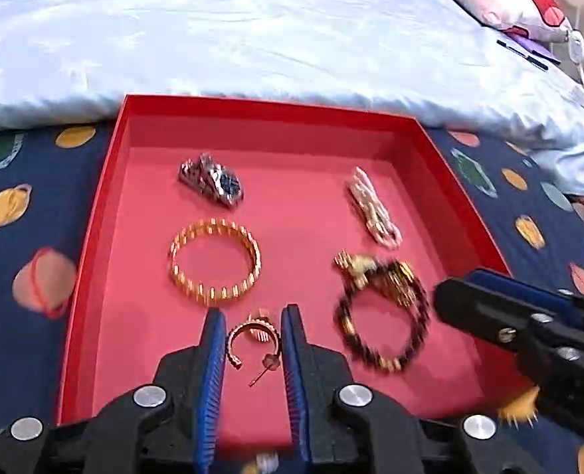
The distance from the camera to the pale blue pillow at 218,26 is 415 mm.
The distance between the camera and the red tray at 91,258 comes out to 186 mm.
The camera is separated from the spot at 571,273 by 323 mm.
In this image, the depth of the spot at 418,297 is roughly 247 mm.
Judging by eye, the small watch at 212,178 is 271 mm from the camera.
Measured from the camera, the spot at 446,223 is 290 mm away.
